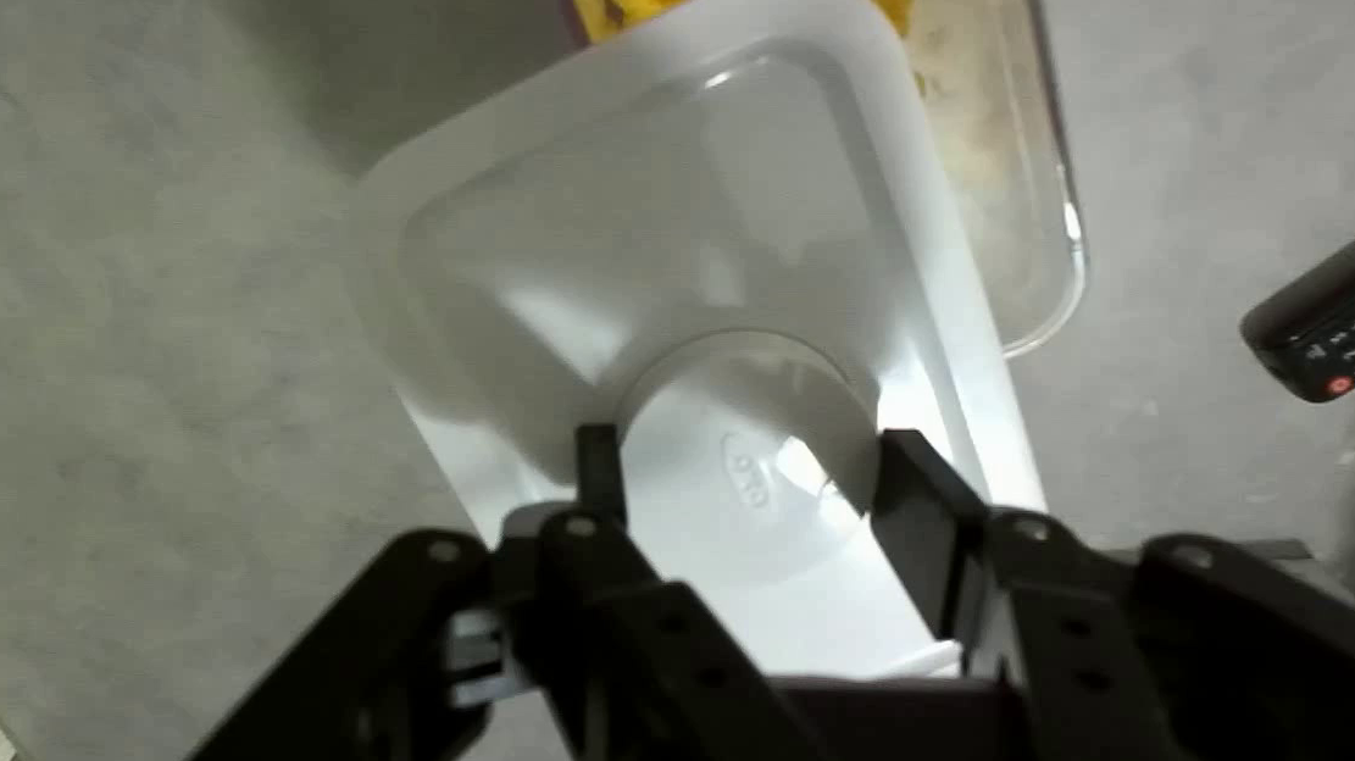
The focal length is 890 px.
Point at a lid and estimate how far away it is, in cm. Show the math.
Pixel: (666, 243)
Edges: (456, 488), (966, 250)
Size in the image = √((966 − 456)² + (488 − 250)²) = 563 px
Actual size ≈ 10.6 cm
Depth = focal length × actual size ÷ size in the image = 890 × 10.6 ÷ 563 = 16.8 cm
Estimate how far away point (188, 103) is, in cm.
38.1
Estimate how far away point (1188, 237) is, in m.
0.40
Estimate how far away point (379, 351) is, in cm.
17.0
